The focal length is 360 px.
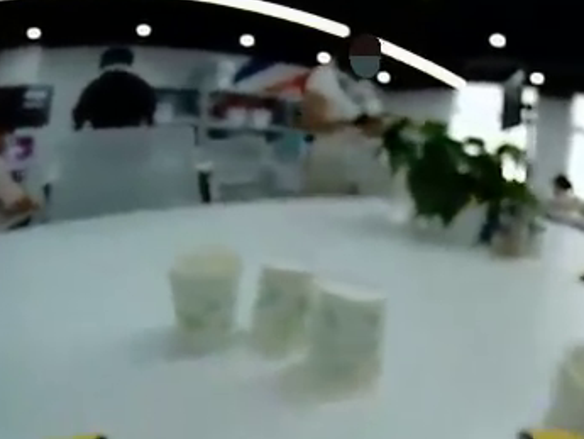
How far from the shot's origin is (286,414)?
0.798ft

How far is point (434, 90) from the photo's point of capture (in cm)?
591.8

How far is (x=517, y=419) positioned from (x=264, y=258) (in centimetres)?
47.0

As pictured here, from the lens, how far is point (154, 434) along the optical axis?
20.7cm

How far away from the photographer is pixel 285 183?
121.62 inches

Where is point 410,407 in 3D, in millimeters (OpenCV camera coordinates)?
(98, 150, 254)

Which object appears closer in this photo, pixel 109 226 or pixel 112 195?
pixel 109 226

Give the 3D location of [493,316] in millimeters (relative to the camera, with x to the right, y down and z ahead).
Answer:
(283, 124, 435)

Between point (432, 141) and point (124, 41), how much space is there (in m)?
5.097

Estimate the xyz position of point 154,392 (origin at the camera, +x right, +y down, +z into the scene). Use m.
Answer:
(-0.113, 0.136, 0.253)

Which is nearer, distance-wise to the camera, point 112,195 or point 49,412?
point 49,412

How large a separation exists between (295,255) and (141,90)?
6.493 feet

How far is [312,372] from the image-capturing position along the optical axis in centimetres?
29.6

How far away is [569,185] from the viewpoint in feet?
10.454

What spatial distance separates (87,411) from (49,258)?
460mm

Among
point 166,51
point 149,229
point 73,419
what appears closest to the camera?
point 73,419

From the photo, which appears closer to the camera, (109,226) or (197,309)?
(197,309)

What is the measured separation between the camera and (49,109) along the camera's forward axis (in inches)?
93.20

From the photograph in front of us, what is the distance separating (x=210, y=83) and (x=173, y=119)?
84.6 cm

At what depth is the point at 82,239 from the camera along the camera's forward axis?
0.690 metres

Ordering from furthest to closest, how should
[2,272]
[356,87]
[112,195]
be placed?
[356,87] > [112,195] > [2,272]

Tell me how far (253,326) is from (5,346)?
0.281 metres

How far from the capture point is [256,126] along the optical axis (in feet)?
19.075
